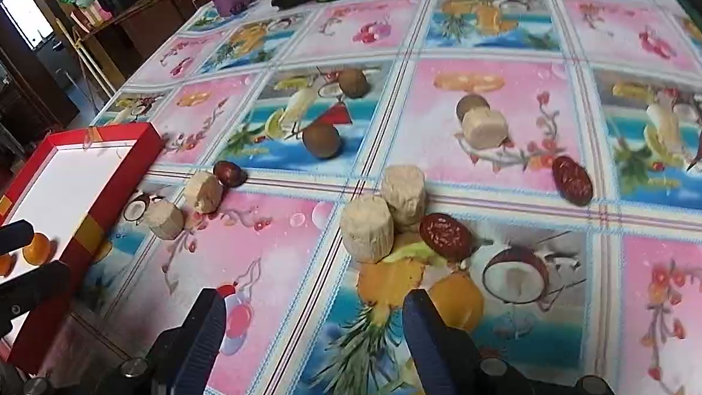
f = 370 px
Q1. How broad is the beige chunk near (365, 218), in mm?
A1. Around 25 mm, I'd say.

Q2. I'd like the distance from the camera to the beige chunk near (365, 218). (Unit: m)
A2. About 0.171 m.

